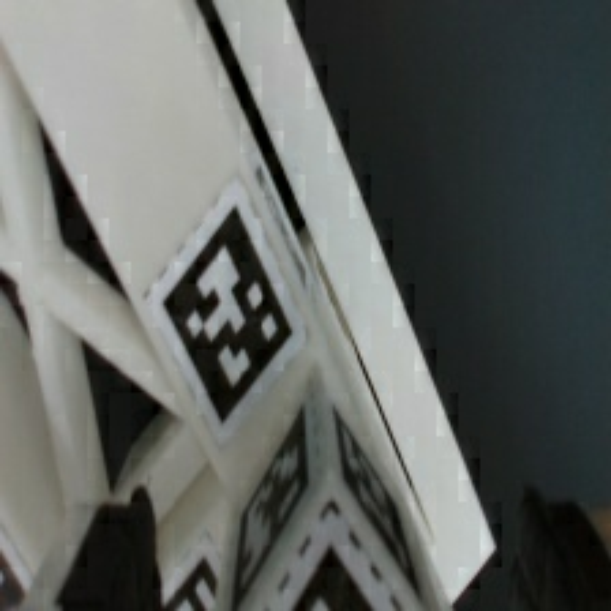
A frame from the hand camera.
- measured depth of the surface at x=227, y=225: 9 centimetres
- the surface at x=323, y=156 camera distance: 16 centimetres
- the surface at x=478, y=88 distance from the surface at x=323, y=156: 8 centimetres
